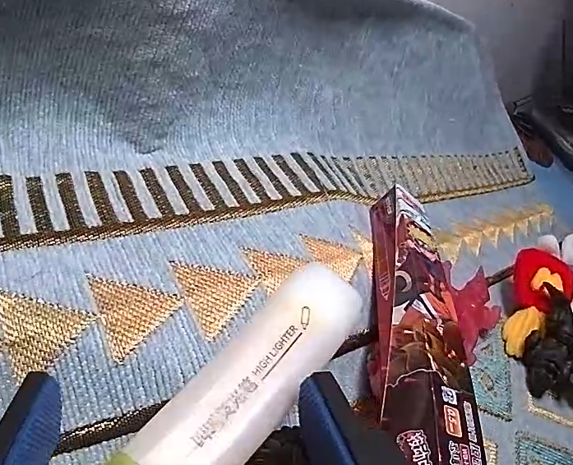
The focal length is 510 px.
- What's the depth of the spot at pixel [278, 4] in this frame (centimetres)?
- Approx. 18.2 centimeters
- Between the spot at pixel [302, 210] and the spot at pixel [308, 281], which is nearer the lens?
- The spot at pixel [308, 281]
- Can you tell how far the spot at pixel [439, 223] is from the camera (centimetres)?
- Approx. 27.3 centimeters
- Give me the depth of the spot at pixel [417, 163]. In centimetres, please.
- Approx. 29.5 centimeters
